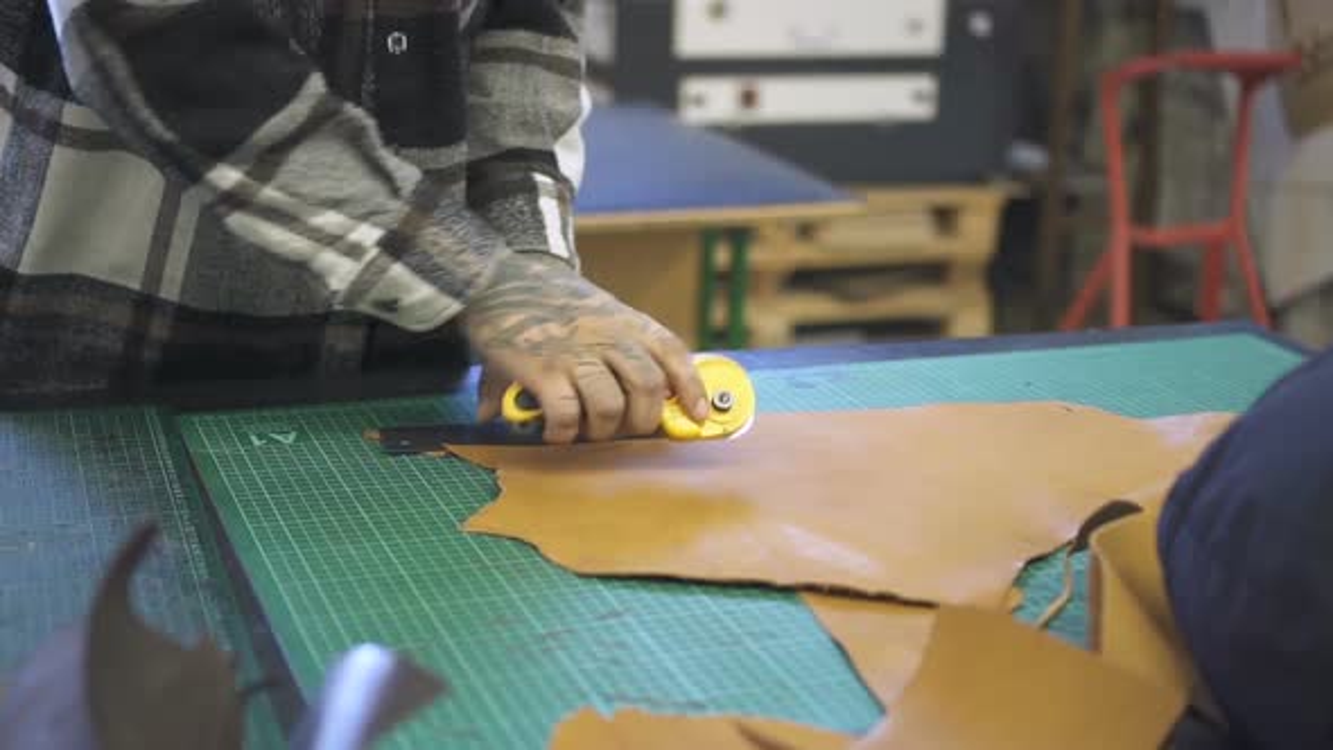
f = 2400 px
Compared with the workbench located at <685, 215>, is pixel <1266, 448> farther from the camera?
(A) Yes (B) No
(B) No

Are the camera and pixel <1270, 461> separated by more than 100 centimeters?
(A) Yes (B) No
(A) Yes

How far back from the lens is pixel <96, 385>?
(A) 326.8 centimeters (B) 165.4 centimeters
(A) 326.8 centimeters

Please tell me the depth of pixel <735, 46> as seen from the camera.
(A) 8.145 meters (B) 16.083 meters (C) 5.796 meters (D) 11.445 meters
(C) 5.796 meters

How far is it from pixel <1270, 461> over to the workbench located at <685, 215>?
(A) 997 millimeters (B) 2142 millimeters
(B) 2142 millimeters

